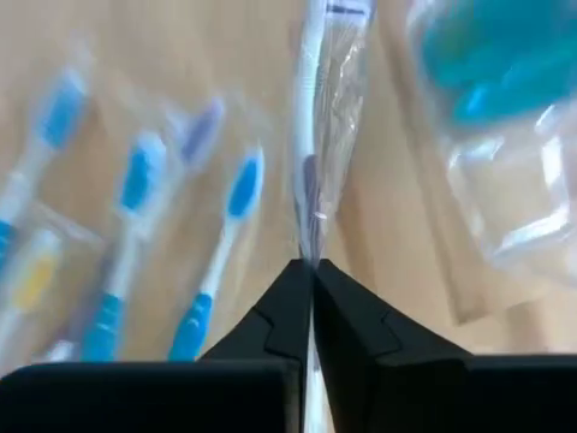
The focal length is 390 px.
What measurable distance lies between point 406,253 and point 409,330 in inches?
4.87

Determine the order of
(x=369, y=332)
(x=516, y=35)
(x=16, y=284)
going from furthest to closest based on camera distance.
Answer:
(x=516, y=35), (x=16, y=284), (x=369, y=332)

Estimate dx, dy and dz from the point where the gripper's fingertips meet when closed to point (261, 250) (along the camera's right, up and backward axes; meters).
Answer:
(-0.020, 0.002, -0.065)

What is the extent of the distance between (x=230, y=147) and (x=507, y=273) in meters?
0.15

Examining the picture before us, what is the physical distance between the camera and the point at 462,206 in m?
0.19

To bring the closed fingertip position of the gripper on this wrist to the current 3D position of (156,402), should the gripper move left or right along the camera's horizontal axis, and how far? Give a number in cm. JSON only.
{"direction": "left", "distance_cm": 1.9}

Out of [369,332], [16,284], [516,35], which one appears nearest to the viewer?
[369,332]

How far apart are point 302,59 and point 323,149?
0.136 feet

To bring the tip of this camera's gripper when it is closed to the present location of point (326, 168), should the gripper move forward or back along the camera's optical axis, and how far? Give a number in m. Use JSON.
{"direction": "forward", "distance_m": 0.067}

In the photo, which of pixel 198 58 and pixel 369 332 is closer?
pixel 369 332

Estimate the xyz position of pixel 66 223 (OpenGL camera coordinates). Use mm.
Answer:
(-92, -3, -159)

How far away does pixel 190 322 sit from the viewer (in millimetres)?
168

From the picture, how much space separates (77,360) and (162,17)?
0.486 feet

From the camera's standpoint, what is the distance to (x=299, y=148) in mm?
175

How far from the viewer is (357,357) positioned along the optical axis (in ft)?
0.22

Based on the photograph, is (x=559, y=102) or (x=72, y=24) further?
(x=559, y=102)

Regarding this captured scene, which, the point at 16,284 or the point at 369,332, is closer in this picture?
the point at 369,332

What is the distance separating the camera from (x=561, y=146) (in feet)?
0.65

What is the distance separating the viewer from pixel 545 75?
194 mm

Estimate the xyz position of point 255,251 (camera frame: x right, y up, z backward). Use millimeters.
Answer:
(-15, -16, -174)

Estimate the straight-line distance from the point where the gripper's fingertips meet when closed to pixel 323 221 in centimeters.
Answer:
7.1

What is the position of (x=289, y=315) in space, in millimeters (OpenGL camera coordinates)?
(0, -18, -73)

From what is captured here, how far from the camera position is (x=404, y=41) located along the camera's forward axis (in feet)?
0.60

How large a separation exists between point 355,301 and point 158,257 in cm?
11.1

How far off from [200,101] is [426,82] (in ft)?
0.35

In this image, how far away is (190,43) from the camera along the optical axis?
16.7 centimetres

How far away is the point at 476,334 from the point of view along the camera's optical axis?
19.4 cm
